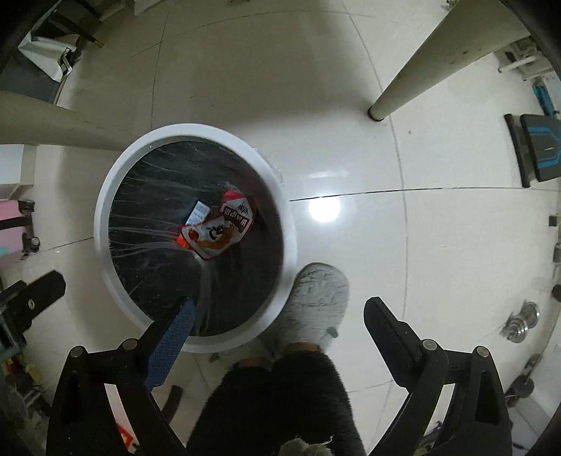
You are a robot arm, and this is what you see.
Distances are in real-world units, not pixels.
pixel (x=400, y=247) / pixel (x=225, y=220) distance:
38 centimeters
pixel (x=223, y=317)-to-pixel (x=284, y=336) depth gap:
17 centimeters
nearer to lens (pixel (x=400, y=247) / pixel (x=225, y=220)):
pixel (x=225, y=220)
